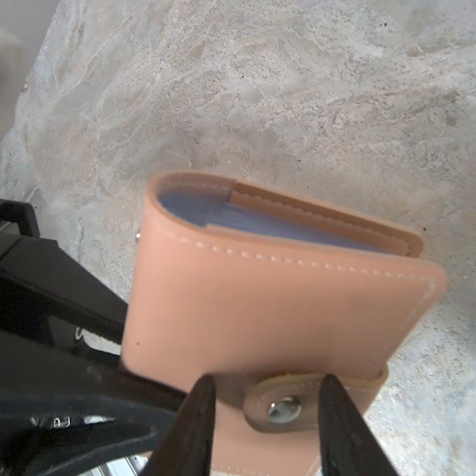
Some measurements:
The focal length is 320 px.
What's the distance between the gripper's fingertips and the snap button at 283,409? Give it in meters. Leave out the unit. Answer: 0.008
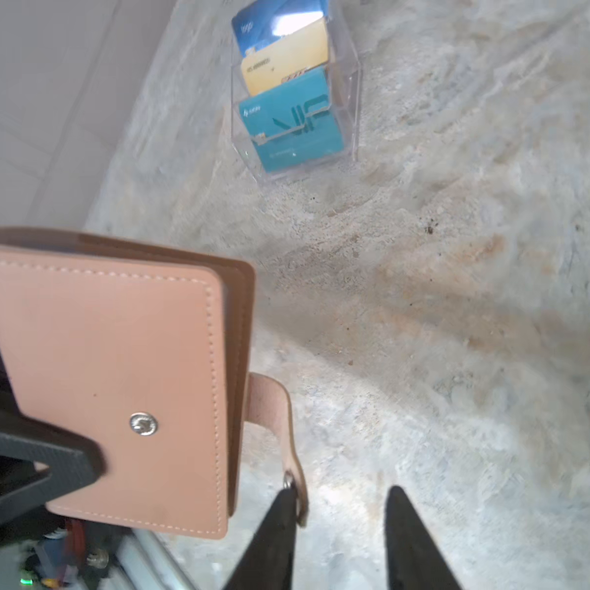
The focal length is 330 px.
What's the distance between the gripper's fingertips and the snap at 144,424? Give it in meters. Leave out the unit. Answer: 0.067
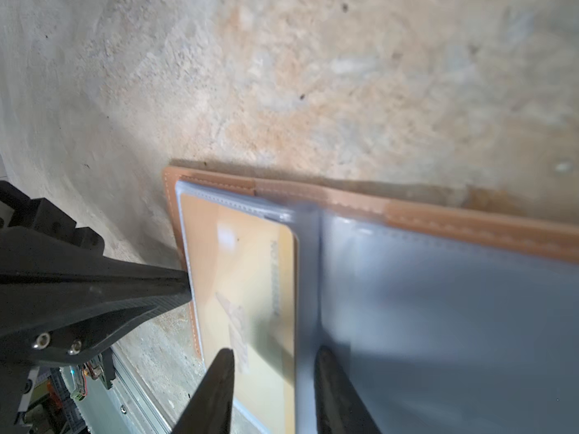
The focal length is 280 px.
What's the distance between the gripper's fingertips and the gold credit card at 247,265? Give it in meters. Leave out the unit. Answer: 0.032
